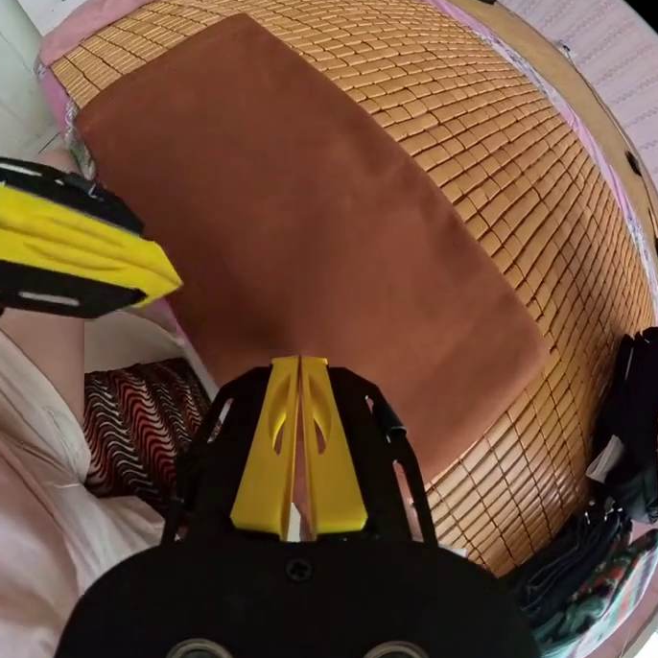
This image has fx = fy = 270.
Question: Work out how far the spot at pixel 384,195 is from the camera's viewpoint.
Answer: I'd estimate 0.253 m.

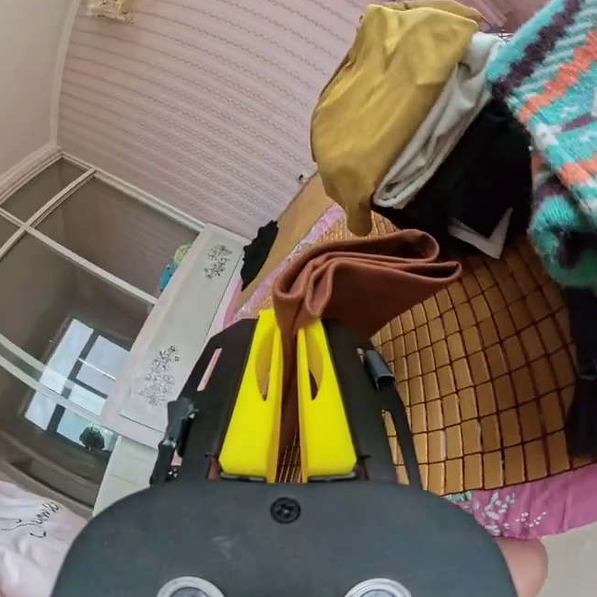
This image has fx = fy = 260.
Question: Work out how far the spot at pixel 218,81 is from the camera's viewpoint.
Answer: I'd estimate 1.480 m.

